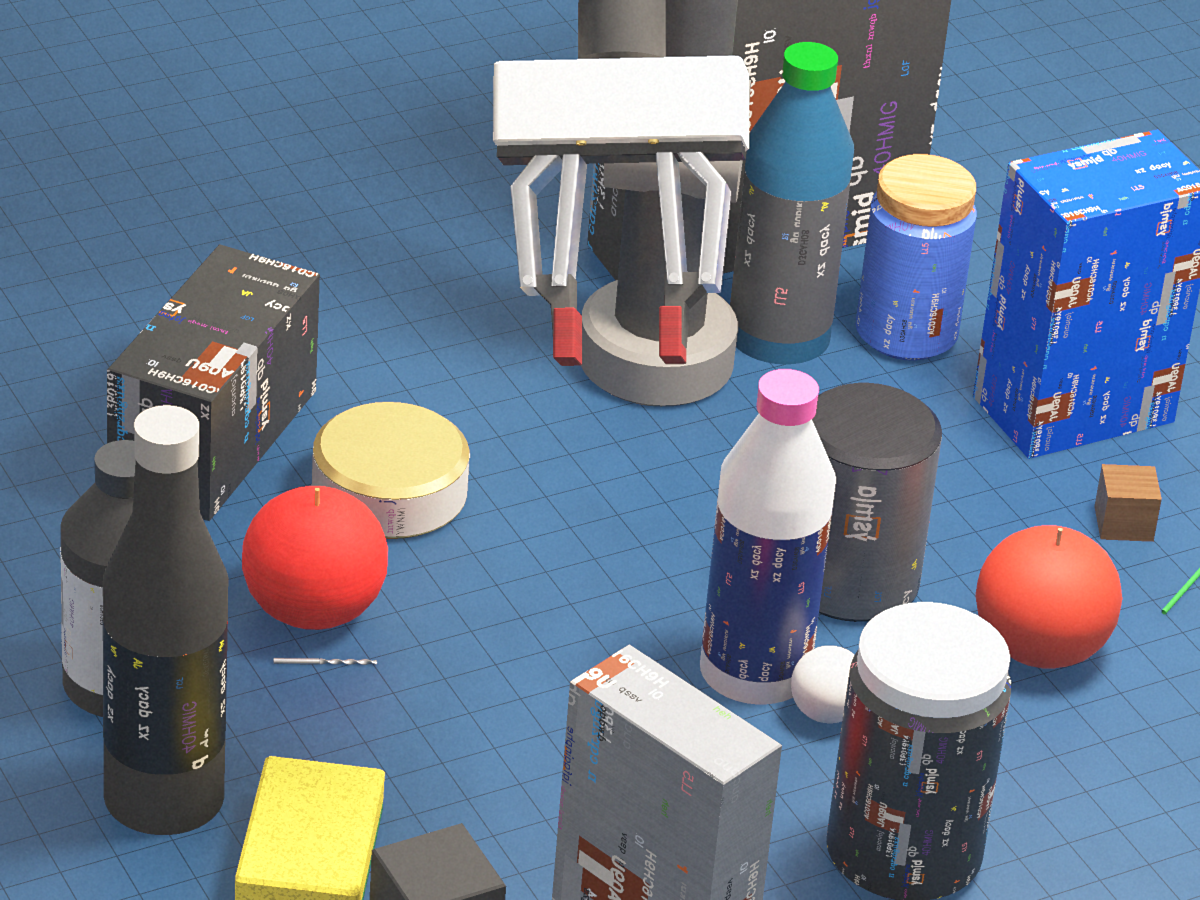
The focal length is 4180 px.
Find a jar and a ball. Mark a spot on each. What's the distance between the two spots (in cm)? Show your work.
Jar: pixel (919, 751), depth ~ 199.3 cm
Ball: pixel (822, 683), depth ~ 213.7 cm
Difference across the image ~ 4.6 cm
Depth difference = 213.7 - 199.3 = 14.4 cm
Total distance = sqrt(difference across the image**2 + depth difference**2) = sqrt(4.6**2 + 14.4**2) = 15.1 cm
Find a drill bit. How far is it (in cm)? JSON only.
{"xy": [320, 661], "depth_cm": 217.1}
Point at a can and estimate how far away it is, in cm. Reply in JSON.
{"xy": [876, 496], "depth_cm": 217.4}
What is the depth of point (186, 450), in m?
1.941
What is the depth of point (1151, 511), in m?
2.291
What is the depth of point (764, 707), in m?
2.169
